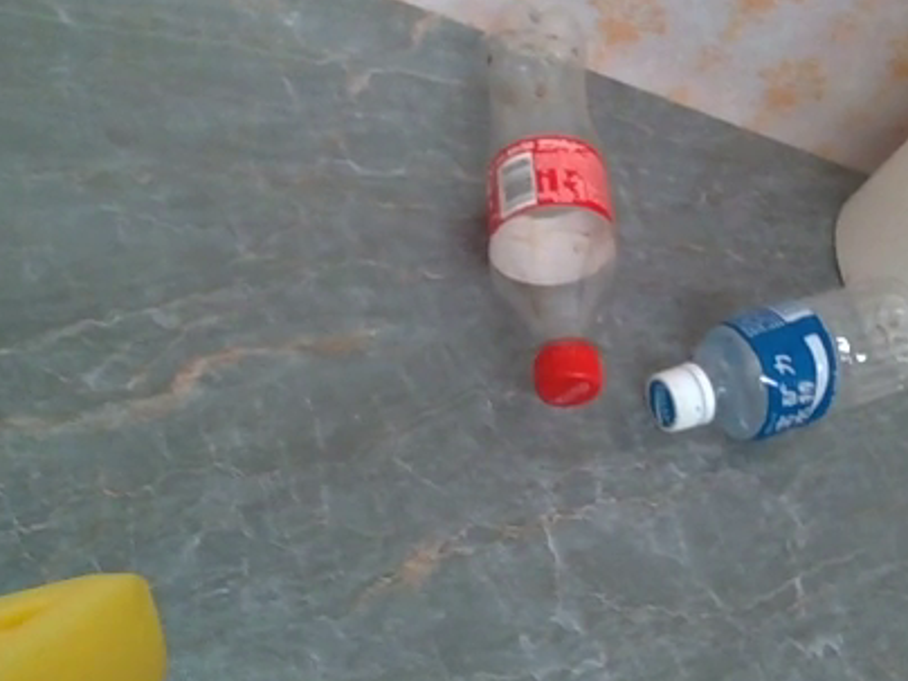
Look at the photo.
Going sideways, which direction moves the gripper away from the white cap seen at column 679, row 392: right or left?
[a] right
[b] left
b
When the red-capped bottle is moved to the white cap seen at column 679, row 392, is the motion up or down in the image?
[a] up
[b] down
b
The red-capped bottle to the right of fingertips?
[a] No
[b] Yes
a
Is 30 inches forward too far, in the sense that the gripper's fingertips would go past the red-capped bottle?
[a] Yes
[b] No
a
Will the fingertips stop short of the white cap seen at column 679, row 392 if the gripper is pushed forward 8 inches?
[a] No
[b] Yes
b
